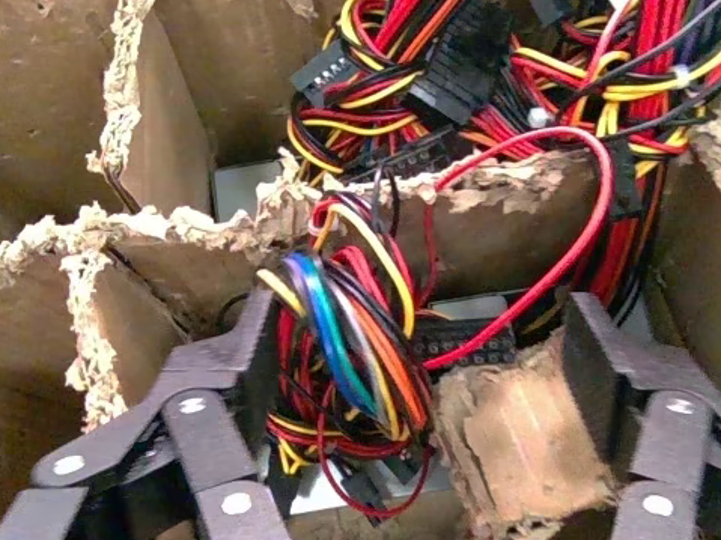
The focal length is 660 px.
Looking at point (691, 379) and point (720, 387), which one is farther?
point (720, 387)

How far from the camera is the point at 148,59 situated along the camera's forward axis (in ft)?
0.649

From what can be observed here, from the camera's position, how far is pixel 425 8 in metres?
0.185

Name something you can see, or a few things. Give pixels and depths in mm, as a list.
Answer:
- power supply [476, 309]: 235 mm

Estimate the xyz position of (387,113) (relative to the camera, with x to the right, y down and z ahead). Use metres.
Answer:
(0.009, -0.048, 0.204)

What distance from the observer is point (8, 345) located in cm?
21.2

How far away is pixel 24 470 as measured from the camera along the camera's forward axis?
0.864ft

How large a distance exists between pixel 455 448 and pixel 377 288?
0.049 meters

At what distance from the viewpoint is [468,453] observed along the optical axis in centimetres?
17.2

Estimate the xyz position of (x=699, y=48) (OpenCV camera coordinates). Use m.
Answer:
(0.080, -0.052, 0.154)

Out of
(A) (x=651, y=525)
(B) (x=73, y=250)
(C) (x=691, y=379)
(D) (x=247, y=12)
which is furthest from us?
(D) (x=247, y=12)

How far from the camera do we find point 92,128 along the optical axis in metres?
0.252

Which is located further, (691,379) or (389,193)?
(389,193)

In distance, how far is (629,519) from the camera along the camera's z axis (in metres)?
0.080

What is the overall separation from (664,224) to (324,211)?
0.106 meters

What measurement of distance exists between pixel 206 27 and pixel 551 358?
15.4 cm

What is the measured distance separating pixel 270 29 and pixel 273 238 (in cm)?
9.4

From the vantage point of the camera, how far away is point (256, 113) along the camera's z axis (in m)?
0.264
